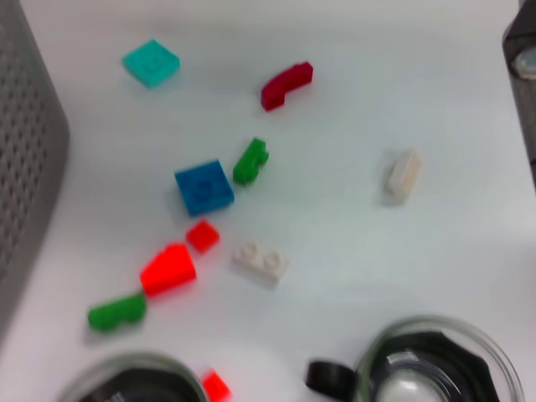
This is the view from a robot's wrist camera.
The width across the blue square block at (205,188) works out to 3.1 centimetres.
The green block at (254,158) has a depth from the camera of 34.5 centimetres.
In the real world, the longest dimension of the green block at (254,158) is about 3.4 centimetres.
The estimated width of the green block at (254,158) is 1.5 centimetres.
